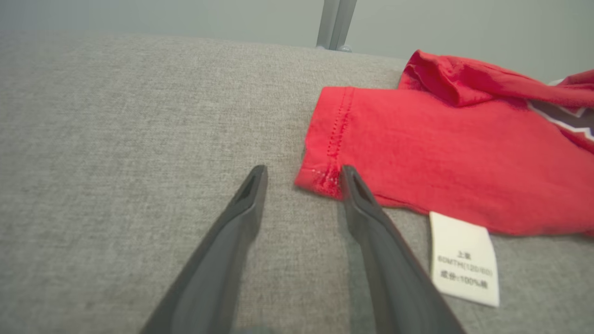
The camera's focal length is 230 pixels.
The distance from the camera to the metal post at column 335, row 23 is 50.6 cm.
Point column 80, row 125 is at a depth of 11.1 cm.
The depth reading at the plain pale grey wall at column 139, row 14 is 43.6 cm.
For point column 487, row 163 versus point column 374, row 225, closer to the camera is point column 374, row 225.
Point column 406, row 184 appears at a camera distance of 10.3 cm.
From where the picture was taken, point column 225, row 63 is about 17.7 cm away.
